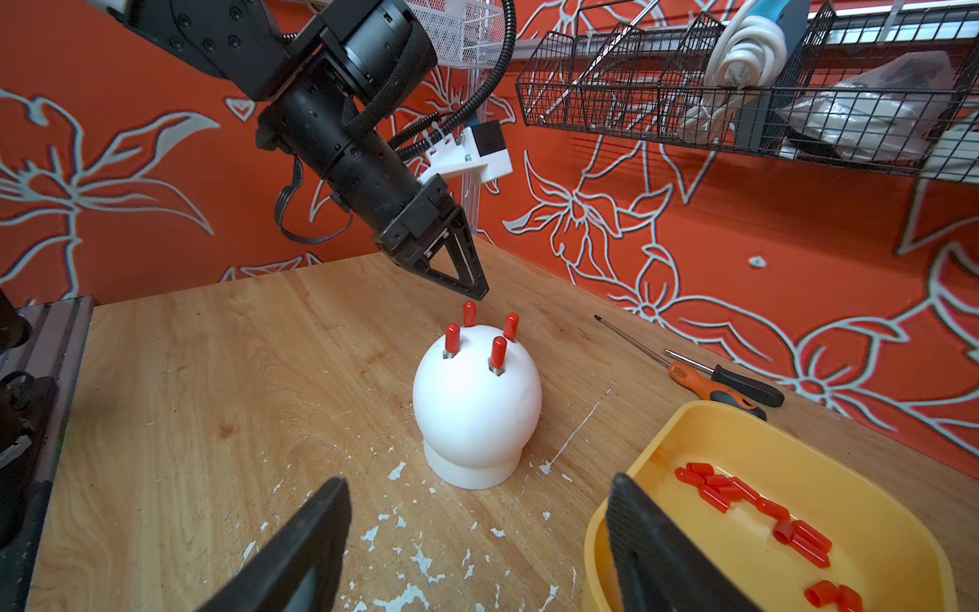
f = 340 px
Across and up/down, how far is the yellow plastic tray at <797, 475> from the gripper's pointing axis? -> 0.277 m right, then 0.175 m down.
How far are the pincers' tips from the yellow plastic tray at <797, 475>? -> Roughly 0.358 m.
